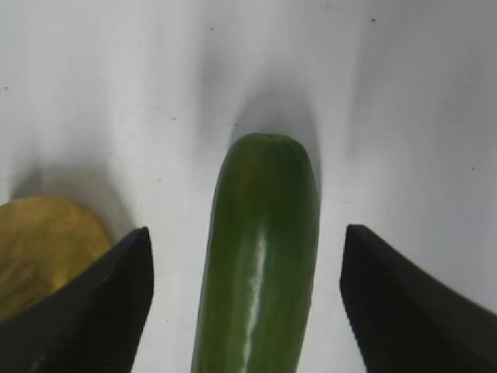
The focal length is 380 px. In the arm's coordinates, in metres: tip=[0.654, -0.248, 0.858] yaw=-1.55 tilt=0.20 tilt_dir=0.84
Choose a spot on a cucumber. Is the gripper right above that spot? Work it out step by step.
Cucumber: at (254, 306)
Going straight down, the gripper lands at: (253, 227)
Offset right in the picture ≈ 0.001 m
Offset up in the picture ≈ -0.029 m
Picture right, in the arm's axes = (cos(yaw), sin(yaw)) = (cos(-1.55), sin(-1.55)) = (0.021, -1.000)
Picture up, in the arm's axes = (-sin(yaw), cos(yaw)) = (1.000, 0.021)
Move = offset right × picture right + offset up × picture up = 0.001 × (0.021, -1.000) + (-0.029) × (1.000, 0.021) = (-0.029, -0.002) m
Goal = tip + move = (0.654, -0.248) + (-0.029, -0.002) = (0.625, -0.250) m
Distance to move = √((-0.029)² + (-0.002)²) = 0.029 m
Lined up (within 0.02 m)? 0.029 ≥ 0.02, so no
